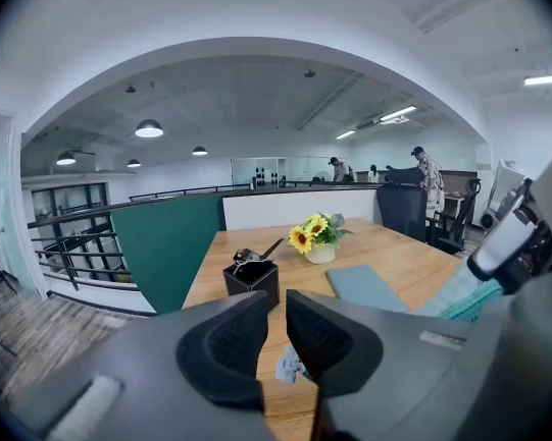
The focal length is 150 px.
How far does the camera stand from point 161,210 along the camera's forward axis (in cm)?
75.0

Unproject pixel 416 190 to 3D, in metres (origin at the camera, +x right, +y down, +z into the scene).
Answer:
(1.173, -0.238, 0.999)

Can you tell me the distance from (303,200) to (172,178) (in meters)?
5.337

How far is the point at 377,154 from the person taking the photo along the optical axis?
4.423 metres

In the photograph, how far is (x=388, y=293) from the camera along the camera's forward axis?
33.0 cm

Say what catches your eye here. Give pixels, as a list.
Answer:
- small pale tag (289, 365)
- teal pouch (467, 299)

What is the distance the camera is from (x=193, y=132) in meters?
4.334

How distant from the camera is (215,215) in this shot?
872 mm

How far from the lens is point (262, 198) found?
896 mm

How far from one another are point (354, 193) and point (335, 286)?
818 mm

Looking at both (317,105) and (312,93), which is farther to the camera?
(317,105)

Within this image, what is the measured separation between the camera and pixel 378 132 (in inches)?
165.22

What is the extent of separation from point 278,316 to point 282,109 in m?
4.773

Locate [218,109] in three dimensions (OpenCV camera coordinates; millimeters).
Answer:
(-1553, -2990, 3448)

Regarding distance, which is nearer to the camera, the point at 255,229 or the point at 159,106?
the point at 255,229

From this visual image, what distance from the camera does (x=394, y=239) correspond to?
25.45 inches

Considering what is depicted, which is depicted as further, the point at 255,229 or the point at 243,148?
the point at 243,148

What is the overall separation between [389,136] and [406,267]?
5.518 meters
